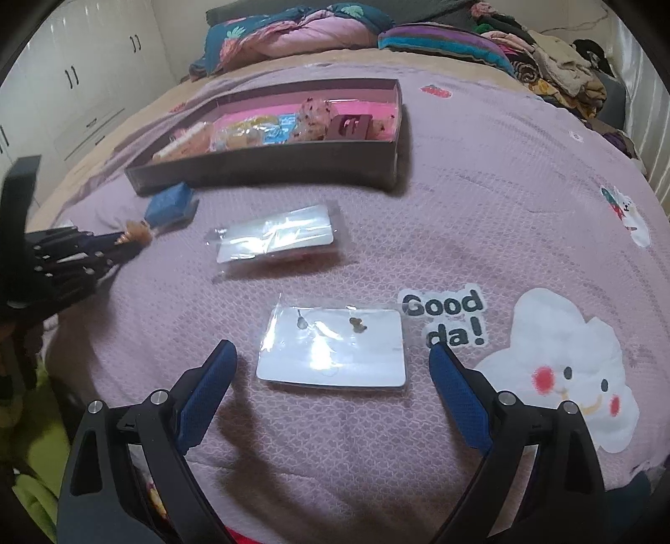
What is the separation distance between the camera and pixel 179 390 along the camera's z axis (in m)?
0.07

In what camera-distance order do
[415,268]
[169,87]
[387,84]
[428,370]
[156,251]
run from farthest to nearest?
[169,87], [387,84], [156,251], [415,268], [428,370]

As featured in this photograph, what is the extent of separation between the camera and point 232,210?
0.18 meters

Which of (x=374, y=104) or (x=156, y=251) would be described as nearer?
(x=156, y=251)

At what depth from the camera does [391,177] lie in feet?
0.57

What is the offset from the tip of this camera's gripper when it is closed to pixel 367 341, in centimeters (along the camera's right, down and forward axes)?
(1.4, -0.7, -1.8)

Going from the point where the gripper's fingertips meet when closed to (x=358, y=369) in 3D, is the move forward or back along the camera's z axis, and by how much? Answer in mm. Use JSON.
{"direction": "back", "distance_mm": 26}

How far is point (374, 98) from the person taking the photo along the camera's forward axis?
11.79 inches

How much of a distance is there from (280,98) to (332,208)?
0.29 meters

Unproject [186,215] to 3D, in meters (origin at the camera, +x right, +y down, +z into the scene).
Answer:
(-0.121, -0.049, 0.184)

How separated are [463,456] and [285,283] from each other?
12.9 centimetres

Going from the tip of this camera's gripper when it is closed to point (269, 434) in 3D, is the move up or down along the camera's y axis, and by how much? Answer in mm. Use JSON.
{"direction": "down", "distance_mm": 36}

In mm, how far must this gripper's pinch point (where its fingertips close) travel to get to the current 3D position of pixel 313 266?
47

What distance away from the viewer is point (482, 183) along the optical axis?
0.17m

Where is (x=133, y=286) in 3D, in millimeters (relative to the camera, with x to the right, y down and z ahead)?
(-152, 9, 153)

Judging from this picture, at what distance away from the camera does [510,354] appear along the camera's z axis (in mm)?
102

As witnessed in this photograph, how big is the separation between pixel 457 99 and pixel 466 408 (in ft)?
1.42

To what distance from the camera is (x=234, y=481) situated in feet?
0.30

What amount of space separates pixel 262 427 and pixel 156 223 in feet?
0.60

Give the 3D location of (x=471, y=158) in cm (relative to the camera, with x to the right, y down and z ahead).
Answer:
(12.9, -10.9, 19.7)

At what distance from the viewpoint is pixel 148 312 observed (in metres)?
0.14

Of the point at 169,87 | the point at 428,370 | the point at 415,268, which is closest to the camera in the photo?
the point at 428,370

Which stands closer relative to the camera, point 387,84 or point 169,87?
point 387,84

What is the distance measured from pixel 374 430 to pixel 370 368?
0.094ft

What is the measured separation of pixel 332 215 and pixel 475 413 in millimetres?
140

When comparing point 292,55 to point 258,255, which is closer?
point 258,255

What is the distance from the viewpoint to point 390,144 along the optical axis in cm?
15.2
